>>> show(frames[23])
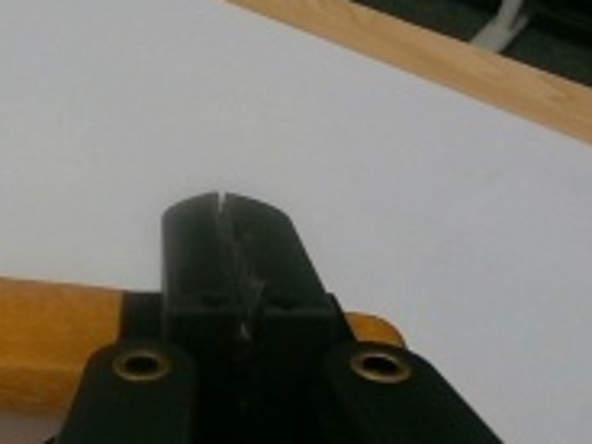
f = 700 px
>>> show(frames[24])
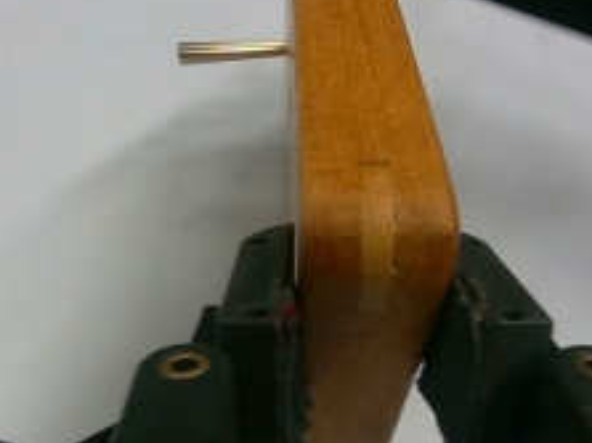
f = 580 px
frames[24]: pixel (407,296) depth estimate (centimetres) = 7.9
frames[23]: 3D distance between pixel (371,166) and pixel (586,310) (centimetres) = 10.7
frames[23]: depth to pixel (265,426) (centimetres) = 8.0
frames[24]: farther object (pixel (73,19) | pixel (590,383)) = pixel (73,19)
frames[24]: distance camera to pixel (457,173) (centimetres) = 27.7
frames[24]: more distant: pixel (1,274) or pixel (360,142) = pixel (1,274)
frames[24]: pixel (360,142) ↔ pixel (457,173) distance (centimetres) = 20.6
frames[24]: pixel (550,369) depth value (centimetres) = 7.0
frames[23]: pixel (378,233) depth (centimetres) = 31.1
